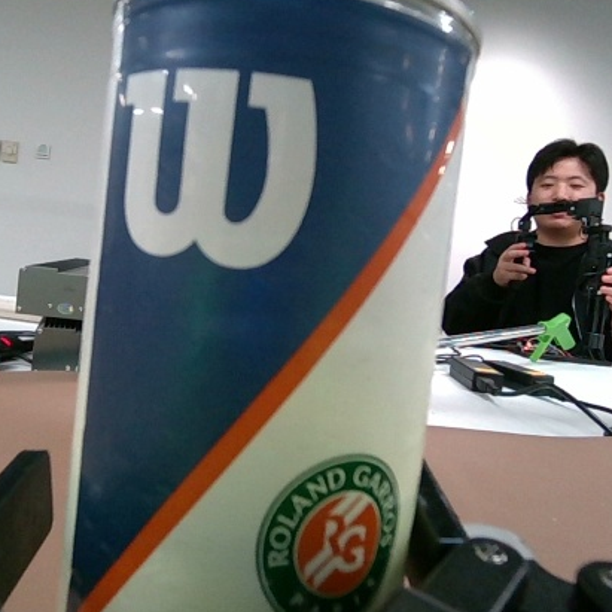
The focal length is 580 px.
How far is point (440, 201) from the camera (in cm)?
10.2
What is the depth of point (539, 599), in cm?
9.9
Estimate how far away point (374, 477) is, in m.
0.102
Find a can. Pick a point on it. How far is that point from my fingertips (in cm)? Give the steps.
Where the fingertips would meet: at (222, 488), depth ≈ 16.4 cm
Can: at (268, 294), depth ≈ 9.3 cm
Ahead = object depth - fingertip depth = 9.3 - 16.4 = -7.1 cm
Right of the fingertips ≈ 1.2 cm
Down from the fingertips ≈ -5.8 cm
Distance = √(ahead² + right² + down²) = √((-7.1)² + 1.2² + (-5.8)²) = 9.2 cm
